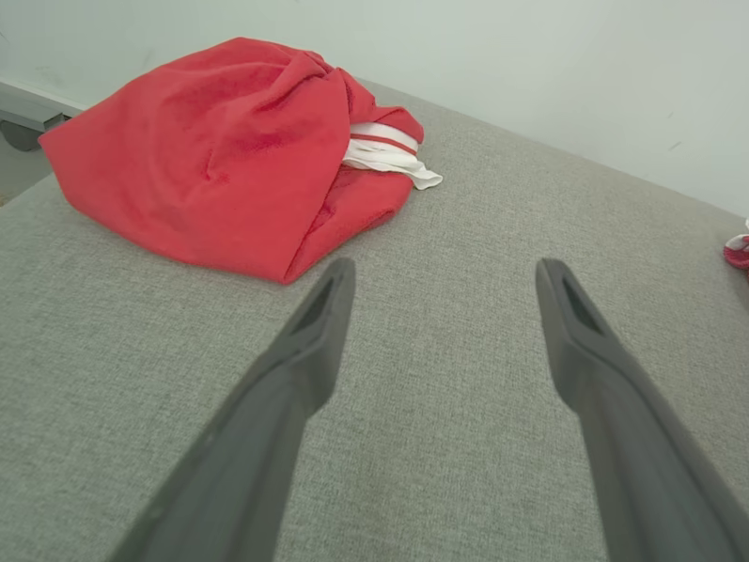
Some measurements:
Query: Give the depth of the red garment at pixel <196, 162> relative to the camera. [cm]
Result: 23.1 cm
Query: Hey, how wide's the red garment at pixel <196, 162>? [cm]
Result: 15.1 cm
